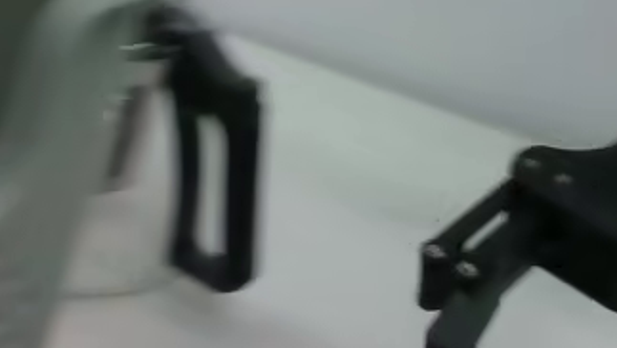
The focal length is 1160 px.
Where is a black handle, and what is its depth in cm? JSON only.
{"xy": [207, 85], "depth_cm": 46.1}
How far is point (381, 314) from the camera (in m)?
0.55
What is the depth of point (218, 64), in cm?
46.3
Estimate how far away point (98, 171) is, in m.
0.27
